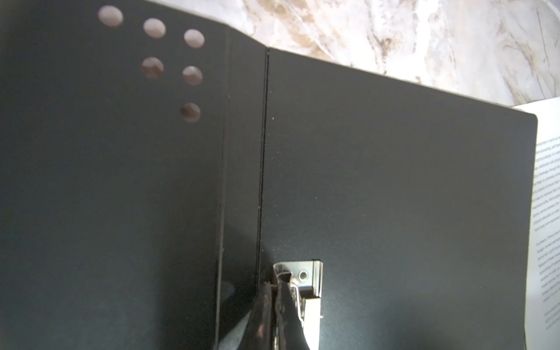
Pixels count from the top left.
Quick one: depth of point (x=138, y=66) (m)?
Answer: 0.079 m.
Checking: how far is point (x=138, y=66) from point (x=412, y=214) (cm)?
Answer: 16.6 cm.
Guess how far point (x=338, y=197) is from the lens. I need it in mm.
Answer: 112 mm.
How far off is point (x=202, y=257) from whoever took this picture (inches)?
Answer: 3.4 in.
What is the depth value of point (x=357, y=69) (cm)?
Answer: 11.8 cm.
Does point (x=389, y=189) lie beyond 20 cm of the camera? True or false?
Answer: False.
